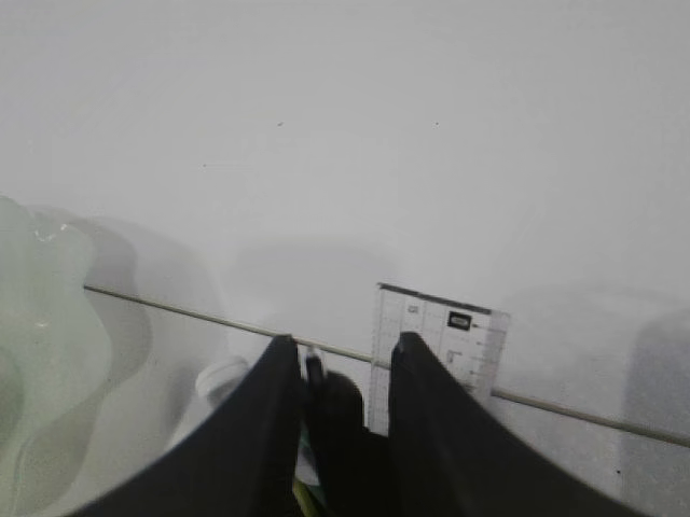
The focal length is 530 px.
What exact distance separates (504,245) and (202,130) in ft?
0.788

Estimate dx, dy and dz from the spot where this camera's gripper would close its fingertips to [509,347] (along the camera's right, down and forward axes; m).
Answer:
(0.086, 0.031, 0.155)

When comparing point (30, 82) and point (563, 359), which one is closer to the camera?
point (563, 359)

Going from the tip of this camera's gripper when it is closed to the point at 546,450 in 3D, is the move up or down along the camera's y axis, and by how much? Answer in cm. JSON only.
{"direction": "down", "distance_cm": 7.2}

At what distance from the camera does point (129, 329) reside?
0.991 feet

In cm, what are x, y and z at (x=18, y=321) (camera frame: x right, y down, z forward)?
(-18.6, 4.7, 30.3)

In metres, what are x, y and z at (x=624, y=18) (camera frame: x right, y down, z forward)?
(0.235, -0.186, 0.452)

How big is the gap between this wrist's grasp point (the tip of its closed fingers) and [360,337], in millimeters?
167

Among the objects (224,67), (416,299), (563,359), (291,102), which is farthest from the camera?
(224,67)

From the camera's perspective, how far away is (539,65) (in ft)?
1.388

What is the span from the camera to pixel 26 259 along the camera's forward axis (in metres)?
0.297

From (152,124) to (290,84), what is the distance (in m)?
0.114

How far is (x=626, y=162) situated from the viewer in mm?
350

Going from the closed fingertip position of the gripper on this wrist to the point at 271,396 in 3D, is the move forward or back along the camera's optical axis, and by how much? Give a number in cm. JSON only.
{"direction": "back", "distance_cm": 3.3}

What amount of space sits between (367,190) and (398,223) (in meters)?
0.036

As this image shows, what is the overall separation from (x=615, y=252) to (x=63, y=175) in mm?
374

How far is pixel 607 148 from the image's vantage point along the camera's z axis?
1.178 ft

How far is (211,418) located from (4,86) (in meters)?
0.502

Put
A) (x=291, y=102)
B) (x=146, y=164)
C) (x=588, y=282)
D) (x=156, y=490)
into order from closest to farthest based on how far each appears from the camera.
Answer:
(x=156, y=490) → (x=588, y=282) → (x=146, y=164) → (x=291, y=102)

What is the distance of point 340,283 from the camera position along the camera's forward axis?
0.309 meters

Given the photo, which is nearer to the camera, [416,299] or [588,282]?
[416,299]

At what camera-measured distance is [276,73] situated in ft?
1.462

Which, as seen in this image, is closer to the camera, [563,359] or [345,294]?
[563,359]

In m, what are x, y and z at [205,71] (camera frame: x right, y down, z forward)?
(-0.121, -0.143, 0.457)

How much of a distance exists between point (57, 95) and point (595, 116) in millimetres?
429

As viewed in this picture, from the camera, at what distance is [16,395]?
0.909 ft

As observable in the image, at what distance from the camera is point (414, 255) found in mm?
317
